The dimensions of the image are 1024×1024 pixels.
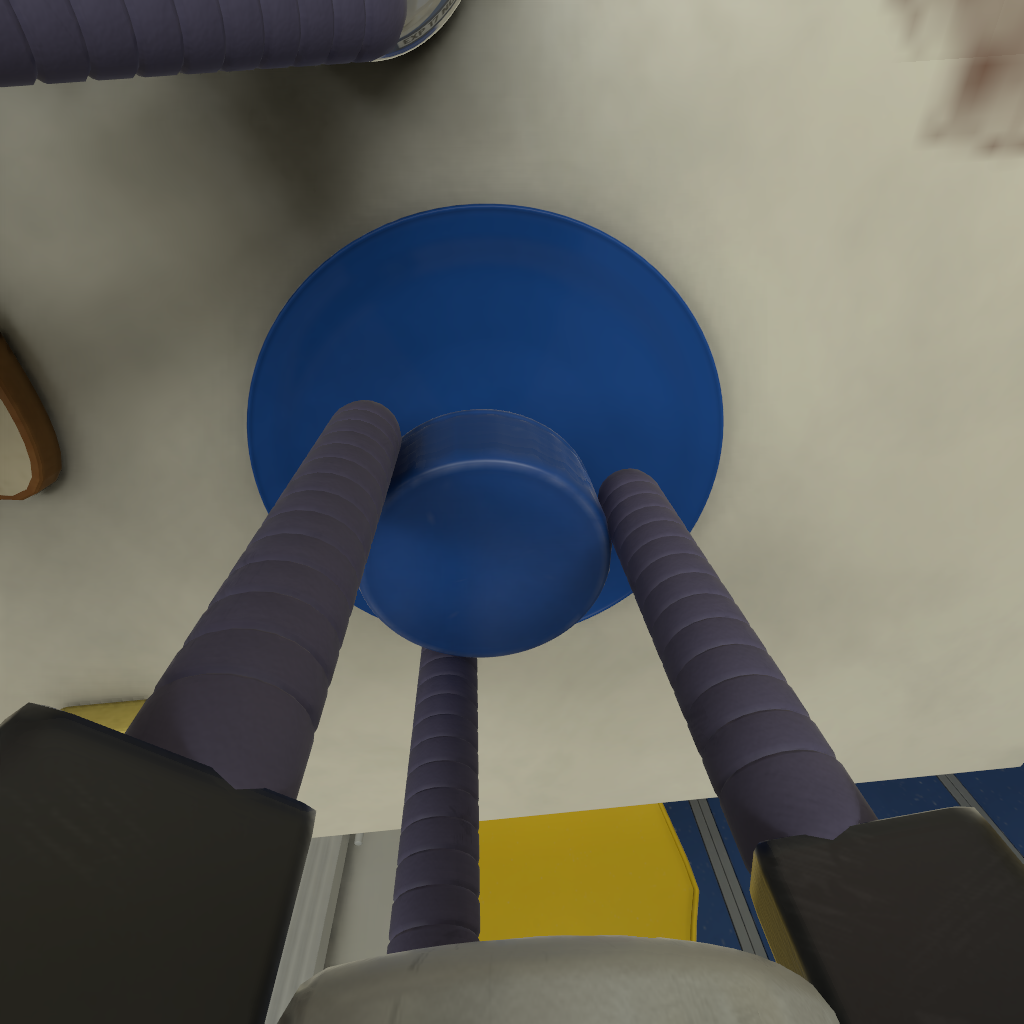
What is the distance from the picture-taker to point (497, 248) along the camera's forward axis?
167 mm

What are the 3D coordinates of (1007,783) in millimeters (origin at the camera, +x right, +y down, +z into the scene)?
(1180, 647, 1153)

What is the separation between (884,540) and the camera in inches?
10.57

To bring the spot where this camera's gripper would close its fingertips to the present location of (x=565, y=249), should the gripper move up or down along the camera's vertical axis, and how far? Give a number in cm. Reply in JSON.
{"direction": "up", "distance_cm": 9.2}

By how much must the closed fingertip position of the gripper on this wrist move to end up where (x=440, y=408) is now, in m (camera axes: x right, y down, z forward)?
(-0.022, -0.045, 0.064)

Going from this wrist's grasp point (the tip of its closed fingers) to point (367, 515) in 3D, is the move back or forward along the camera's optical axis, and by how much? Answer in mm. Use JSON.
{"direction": "back", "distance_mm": 59}

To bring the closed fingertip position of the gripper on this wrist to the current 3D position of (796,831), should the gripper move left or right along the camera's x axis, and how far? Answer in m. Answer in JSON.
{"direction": "right", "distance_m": 0.041}

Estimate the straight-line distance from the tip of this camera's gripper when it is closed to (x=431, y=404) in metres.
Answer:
0.083

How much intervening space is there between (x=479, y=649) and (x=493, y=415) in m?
0.064

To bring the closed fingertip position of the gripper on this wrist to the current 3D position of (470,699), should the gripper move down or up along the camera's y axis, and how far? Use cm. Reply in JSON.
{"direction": "down", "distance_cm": 4.9}

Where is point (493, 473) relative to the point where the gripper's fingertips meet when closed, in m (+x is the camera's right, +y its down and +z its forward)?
(0.004, -0.010, -0.036)

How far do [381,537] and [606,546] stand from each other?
0.054 metres

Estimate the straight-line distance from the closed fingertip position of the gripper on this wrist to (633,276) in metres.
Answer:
0.104

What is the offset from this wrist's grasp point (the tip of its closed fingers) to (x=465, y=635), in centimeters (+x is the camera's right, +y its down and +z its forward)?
(-0.4, 3.2, -1.0)

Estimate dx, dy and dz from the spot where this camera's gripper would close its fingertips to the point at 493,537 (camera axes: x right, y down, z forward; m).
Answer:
(0.004, 0.005, -0.027)

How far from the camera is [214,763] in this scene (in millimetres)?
41

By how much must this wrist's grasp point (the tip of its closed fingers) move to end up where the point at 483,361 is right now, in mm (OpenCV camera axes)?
(-3, -62, 55)

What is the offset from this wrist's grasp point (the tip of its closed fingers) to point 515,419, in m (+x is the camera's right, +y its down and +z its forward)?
(0.009, -0.024, -0.019)

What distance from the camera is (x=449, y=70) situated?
0.501 ft
